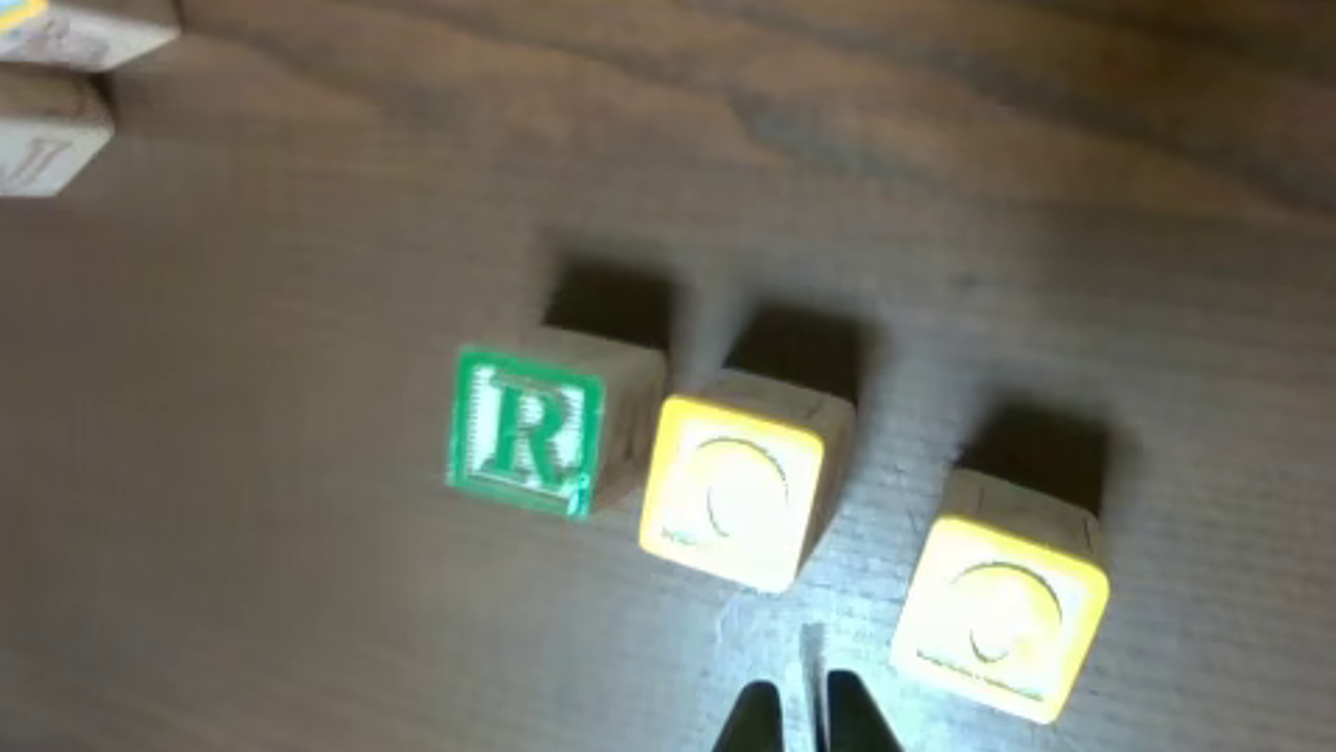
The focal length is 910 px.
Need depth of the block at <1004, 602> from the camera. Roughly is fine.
148 mm
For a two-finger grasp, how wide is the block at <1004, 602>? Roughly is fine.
29 mm
